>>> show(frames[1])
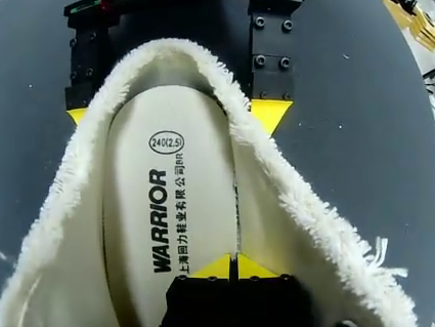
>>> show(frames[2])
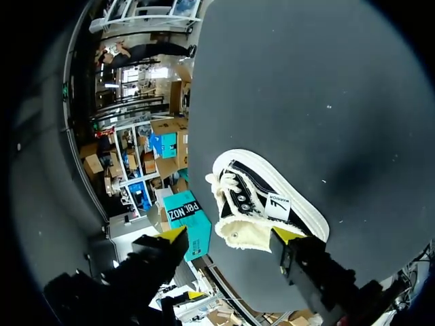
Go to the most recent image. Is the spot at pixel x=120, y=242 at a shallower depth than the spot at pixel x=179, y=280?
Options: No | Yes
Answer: No
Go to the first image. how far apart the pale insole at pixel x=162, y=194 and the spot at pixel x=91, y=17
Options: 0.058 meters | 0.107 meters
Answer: 0.107 meters
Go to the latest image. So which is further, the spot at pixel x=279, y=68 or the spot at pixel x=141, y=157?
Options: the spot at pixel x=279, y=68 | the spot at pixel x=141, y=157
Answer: the spot at pixel x=141, y=157
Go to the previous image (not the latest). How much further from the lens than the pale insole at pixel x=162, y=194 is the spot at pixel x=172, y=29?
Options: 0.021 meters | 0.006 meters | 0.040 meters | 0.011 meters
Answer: 0.040 meters
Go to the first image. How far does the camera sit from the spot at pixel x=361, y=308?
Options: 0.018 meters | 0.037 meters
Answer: 0.037 meters
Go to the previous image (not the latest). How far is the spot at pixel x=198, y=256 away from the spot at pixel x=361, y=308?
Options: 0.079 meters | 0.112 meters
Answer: 0.079 meters
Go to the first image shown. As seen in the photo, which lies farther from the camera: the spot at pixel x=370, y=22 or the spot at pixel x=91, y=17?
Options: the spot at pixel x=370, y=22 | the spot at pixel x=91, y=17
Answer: the spot at pixel x=370, y=22
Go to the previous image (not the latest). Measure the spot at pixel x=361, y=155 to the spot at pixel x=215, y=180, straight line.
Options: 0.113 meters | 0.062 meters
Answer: 0.113 meters
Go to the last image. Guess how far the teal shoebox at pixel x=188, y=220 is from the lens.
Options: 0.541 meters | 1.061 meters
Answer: 0.541 meters
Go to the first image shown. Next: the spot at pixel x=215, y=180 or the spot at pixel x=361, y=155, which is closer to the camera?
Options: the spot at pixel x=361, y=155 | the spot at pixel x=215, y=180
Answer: the spot at pixel x=215, y=180
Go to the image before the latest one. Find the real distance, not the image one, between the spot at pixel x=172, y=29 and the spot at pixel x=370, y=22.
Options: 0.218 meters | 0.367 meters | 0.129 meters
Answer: 0.218 meters
